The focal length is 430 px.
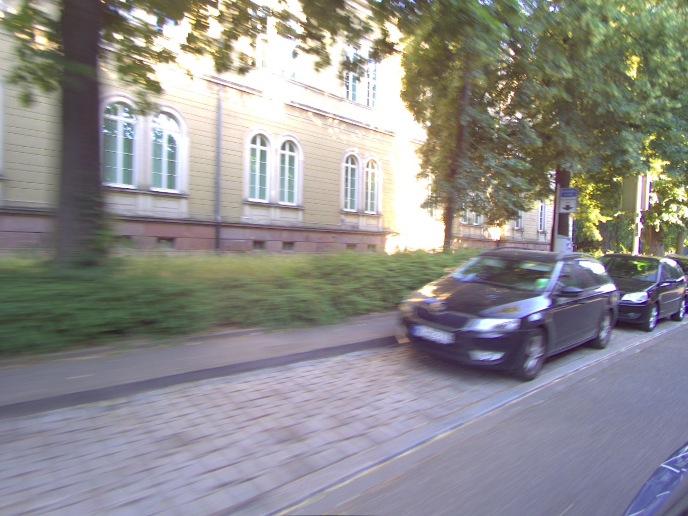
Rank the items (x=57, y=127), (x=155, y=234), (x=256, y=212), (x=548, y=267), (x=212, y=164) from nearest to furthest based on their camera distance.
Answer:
(x=57, y=127), (x=548, y=267), (x=155, y=234), (x=212, y=164), (x=256, y=212)

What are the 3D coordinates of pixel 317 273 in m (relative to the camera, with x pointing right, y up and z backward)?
(-0.48, -0.27, -7.73)

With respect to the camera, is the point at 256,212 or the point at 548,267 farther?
the point at 256,212

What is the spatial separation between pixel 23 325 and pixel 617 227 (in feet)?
239

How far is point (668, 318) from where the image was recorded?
399 inches

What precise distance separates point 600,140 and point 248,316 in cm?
1095

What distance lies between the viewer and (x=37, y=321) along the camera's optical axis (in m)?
4.24

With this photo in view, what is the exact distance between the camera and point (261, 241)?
20816 mm

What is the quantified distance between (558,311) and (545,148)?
1004 cm

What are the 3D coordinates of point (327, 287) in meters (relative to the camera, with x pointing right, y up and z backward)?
(-0.26, -0.44, -6.70)

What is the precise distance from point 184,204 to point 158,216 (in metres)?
1.22

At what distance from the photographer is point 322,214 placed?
23.4 meters

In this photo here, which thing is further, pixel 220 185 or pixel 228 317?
pixel 220 185

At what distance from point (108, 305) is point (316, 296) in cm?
294

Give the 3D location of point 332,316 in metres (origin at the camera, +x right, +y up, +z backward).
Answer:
(-0.19, -0.89, -6.74)

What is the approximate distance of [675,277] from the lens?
29.6 feet

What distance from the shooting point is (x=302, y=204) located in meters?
22.3

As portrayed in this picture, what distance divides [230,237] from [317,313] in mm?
13986

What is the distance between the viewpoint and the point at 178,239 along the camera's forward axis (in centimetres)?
1781

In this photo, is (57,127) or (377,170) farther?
(377,170)

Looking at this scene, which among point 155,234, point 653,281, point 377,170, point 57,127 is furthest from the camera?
point 377,170

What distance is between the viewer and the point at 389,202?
27.2m

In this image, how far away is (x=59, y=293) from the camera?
14.3 ft
